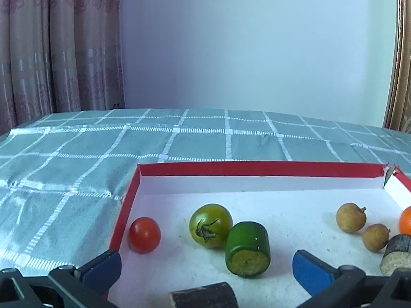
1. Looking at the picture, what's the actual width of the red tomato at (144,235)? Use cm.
I'd say 2.7 cm.
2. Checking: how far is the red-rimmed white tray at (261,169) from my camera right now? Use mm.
279 mm or so.
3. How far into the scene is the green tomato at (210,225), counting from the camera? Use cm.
Somewhere near 19.4 cm.
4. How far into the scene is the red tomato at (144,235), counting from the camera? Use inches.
Somewhere near 7.7 in.
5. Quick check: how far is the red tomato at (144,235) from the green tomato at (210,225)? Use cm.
5.2 cm
